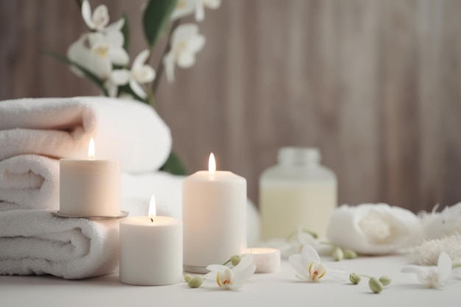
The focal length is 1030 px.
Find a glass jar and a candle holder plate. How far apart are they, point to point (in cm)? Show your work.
Glass jar: at (297, 194), depth ≈ 140.1 cm
Candle holder plate: at (92, 217), depth ≈ 99.4 cm
Gap across the image ≈ 22.3 cm
Depth gap = 140.1 - 99.4 = 40.7 cm
Total distance = √(gap across the image² + depth gap²) = √(22.3² + 40.7²) = 46.4 cm
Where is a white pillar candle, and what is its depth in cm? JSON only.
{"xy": [213, 217], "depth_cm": 103.1}
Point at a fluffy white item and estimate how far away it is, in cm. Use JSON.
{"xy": [374, 228], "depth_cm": 118.3}
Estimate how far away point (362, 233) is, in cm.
117.2
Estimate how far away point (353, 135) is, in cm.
178.9
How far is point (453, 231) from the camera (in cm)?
113.1
